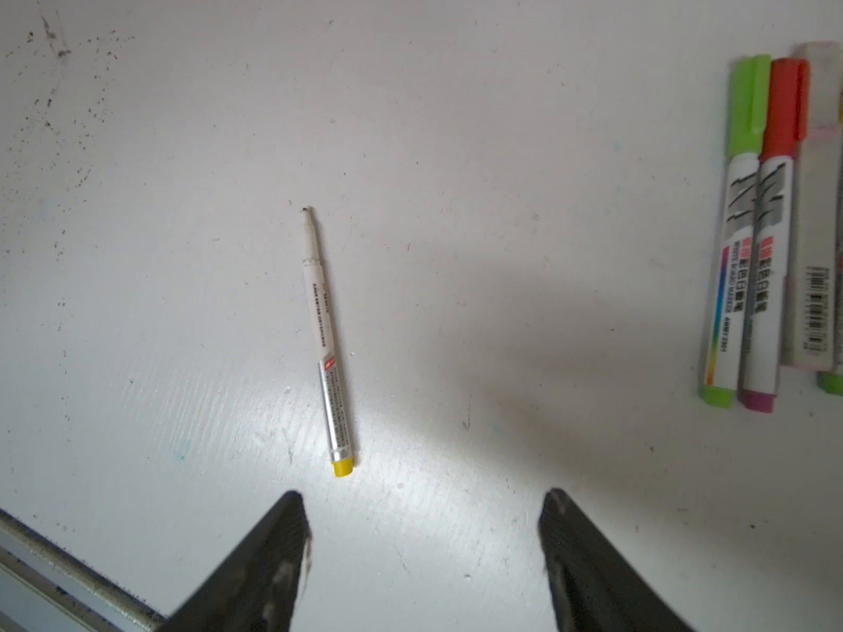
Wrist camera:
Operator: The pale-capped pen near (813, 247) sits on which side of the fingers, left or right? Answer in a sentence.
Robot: Relative to the gripper, the pale-capped pen near (813, 247) is on the right.
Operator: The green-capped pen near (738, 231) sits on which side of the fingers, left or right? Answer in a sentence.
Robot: Relative to the gripper, the green-capped pen near (738, 231) is on the right.
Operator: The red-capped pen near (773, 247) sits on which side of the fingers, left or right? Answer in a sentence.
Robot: Relative to the gripper, the red-capped pen near (773, 247) is on the right.
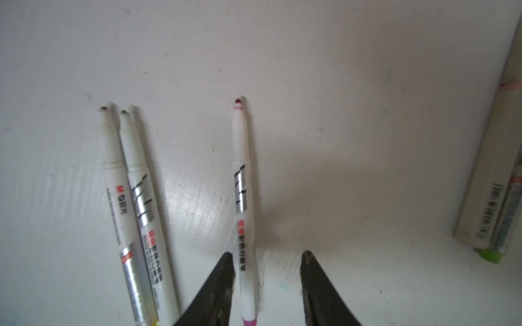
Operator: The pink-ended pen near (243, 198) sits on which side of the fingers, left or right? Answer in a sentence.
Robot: Relative to the gripper, the pink-ended pen near (243, 198) is on the left.
